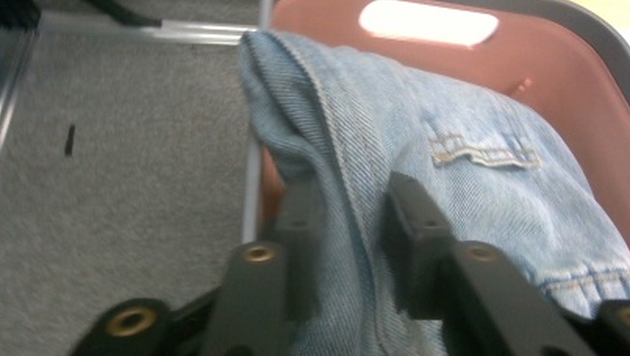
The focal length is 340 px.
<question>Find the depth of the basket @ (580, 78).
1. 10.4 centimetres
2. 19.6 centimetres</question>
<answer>2</answer>
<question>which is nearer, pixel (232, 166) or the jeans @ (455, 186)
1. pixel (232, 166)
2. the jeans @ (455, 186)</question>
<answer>2</answer>
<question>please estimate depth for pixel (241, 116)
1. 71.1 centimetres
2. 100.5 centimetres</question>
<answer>2</answer>
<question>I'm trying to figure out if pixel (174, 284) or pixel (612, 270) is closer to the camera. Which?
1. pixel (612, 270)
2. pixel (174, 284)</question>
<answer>1</answer>
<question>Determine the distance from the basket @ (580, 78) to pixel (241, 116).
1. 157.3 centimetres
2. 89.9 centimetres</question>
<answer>2</answer>
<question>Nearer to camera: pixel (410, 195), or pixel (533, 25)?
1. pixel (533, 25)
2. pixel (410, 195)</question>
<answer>2</answer>
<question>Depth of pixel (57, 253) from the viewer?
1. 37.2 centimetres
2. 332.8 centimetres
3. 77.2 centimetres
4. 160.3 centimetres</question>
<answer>3</answer>
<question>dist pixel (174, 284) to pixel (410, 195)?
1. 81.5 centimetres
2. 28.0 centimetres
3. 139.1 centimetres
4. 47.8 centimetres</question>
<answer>1</answer>
